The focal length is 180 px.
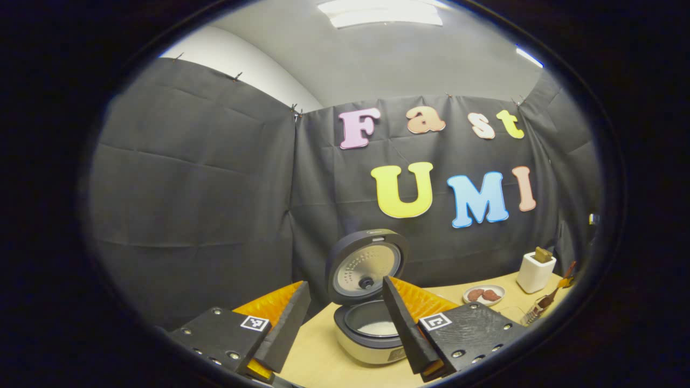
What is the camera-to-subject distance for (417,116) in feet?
3.16

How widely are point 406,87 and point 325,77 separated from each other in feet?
4.54

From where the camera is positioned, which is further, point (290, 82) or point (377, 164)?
point (290, 82)

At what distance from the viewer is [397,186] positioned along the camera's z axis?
905 mm

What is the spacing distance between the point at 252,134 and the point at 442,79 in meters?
2.88

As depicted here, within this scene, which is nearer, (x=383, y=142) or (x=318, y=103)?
(x=383, y=142)

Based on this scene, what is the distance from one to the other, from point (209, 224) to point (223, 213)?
0.10 meters

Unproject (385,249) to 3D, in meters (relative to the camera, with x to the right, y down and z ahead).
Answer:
(0.104, 0.159, 0.424)

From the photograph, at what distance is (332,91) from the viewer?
265.5 centimetres

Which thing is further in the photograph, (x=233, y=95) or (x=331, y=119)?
(x=331, y=119)

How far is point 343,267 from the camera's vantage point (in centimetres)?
39.4

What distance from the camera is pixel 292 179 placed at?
1.12 meters

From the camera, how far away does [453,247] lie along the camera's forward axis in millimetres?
755

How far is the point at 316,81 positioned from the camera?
2338 millimetres

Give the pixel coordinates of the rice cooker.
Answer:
[369, 328]

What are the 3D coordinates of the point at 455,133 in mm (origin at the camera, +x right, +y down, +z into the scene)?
(685, -447, 856)

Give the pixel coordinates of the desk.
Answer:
[323, 361]

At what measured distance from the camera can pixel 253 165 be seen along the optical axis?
2.830 ft

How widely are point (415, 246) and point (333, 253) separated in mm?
619
